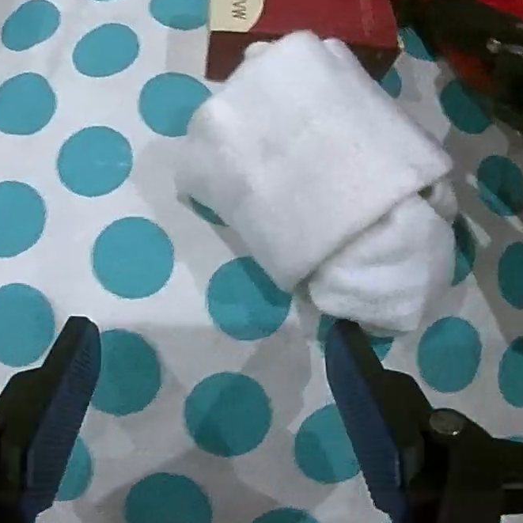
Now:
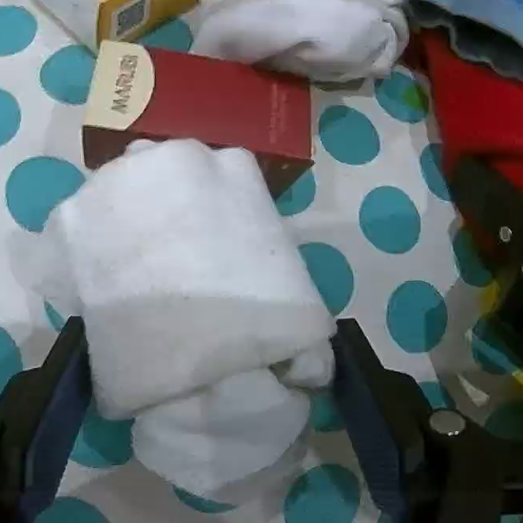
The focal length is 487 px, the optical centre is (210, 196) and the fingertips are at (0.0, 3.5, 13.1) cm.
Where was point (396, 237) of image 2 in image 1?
[471, 120]
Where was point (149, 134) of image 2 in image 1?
[266, 34]
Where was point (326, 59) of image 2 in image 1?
out of view
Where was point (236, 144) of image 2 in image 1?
[340, 37]
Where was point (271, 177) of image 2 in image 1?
[370, 67]
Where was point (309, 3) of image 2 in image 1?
out of view
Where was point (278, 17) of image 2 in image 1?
out of view
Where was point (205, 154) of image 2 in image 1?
[318, 37]
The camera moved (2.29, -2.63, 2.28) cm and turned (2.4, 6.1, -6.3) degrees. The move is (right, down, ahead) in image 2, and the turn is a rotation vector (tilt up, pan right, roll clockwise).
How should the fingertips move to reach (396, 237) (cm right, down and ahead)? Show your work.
In image 1: (471, 120)
Lens distortion: too large to triangulate
Depth ~ 15.7 cm
Right of the camera ~ 6.3 cm
Down from the camera ~ 1.4 cm
From the fingertips = (right, down, depth) - fingertips = (6.3, 1.4, 15.7) - (0.0, 3.5, 13.1) = (6.3, -2.1, 2.6) cm
If I closed now, would that point be between the fingertips? no
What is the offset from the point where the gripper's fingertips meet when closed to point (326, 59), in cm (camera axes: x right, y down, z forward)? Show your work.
In image 1: out of view, so can't triangulate
Depth ~ 12.3 cm
Right of the camera ~ 3.1 cm
Down from the camera ~ -3.6 cm
From the fingertips = (right, down, depth) - fingertips = (3.1, -3.6, 12.3) - (0.0, 3.5, 13.1) = (3.1, -7.1, -0.8) cm
If I closed now, would that point be between the fingertips? no
